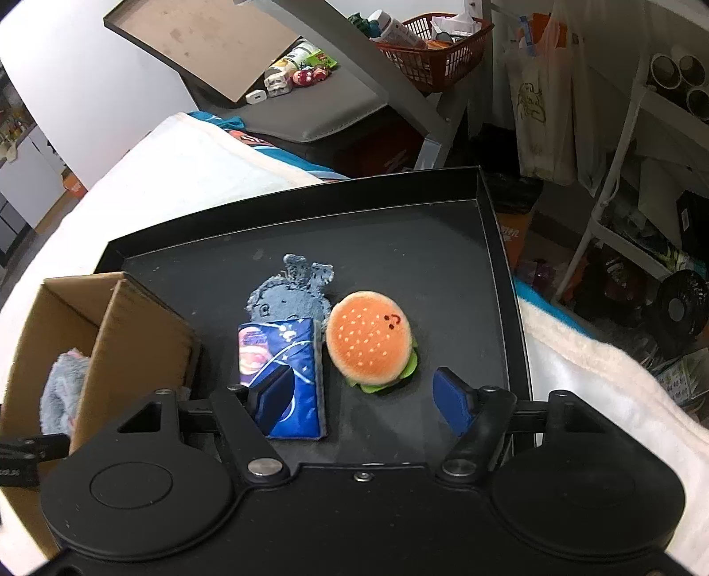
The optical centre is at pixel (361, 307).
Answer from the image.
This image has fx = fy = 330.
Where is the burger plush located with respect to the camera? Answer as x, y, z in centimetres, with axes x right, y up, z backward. [0.4, -2.6, -18.2]
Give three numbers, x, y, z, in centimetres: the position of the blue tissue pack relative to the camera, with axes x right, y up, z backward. [-3.3, -5.2, -18.0]
